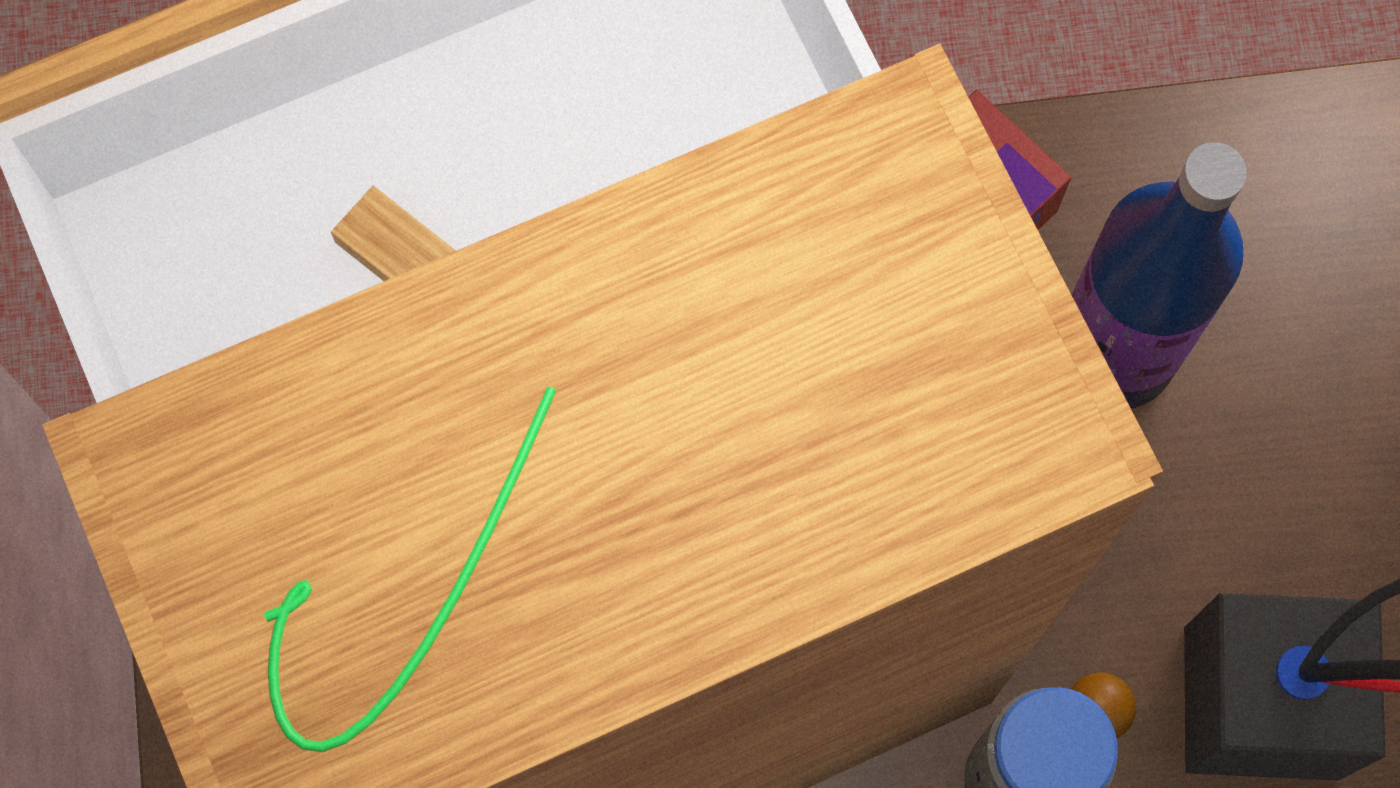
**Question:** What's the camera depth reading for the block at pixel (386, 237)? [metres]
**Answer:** 1.07

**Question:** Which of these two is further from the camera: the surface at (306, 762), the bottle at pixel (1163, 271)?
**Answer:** bottle at pixel (1163, 271)

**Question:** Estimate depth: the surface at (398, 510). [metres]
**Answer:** 0.95

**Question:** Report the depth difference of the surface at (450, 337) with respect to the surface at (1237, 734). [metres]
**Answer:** -0.39

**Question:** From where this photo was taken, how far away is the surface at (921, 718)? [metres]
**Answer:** 1.37

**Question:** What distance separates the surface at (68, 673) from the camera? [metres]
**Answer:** 1.94

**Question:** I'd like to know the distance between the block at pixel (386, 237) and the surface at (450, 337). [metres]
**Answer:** 0.12

